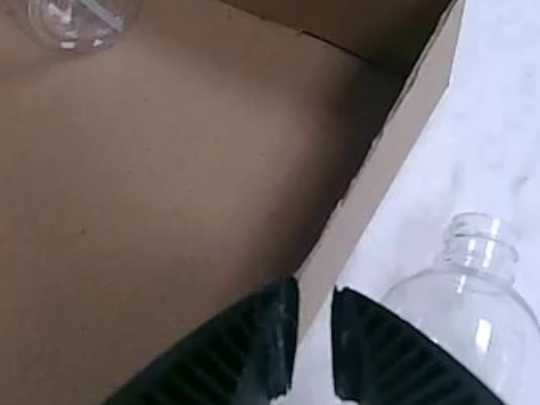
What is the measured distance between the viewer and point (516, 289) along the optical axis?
208 millimetres

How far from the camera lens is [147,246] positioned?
0.228m

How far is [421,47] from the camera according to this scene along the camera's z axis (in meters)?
0.233

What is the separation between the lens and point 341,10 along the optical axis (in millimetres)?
240

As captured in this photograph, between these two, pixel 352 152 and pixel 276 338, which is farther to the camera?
pixel 352 152

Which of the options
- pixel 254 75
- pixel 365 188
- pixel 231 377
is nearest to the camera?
pixel 231 377

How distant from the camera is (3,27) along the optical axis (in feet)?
0.913

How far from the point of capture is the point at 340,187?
0.231 meters

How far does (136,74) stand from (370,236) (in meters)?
0.104

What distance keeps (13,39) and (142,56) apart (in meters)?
0.048

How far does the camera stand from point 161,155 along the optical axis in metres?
0.245

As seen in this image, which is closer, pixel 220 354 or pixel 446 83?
pixel 220 354

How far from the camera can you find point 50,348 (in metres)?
0.215

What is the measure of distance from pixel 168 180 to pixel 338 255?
7.0 centimetres

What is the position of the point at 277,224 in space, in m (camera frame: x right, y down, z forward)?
(0.003, 0.007, 0.226)

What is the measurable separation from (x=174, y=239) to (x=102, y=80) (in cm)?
7.0

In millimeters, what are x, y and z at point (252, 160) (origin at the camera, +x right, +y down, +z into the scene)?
(-6, -14, 239)
